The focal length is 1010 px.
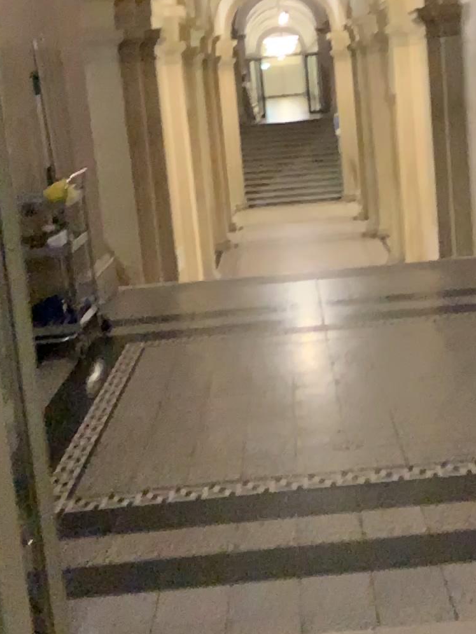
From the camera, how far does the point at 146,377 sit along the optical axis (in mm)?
5009

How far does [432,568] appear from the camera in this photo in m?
2.93

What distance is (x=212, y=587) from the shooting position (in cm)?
296

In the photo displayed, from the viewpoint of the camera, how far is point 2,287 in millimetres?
2474

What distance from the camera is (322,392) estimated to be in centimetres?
454

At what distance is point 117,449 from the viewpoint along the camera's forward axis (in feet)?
13.5

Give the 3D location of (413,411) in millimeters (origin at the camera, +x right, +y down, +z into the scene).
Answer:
(729, 391, 4199)

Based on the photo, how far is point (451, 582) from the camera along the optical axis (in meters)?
2.83

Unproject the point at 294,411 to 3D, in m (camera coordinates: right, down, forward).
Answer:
(0.24, 0.40, 4.34)

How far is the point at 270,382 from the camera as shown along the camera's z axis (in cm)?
475

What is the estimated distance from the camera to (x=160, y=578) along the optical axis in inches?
120
